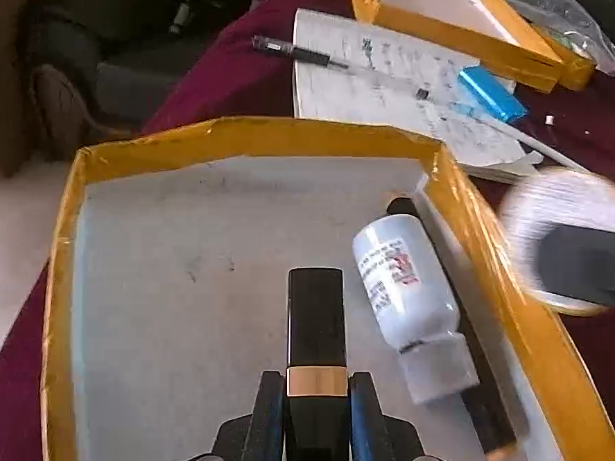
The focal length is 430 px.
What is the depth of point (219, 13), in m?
1.03
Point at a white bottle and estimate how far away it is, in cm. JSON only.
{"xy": [409, 290], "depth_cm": 16.7}
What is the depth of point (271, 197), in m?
0.21
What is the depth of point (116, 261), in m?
0.17
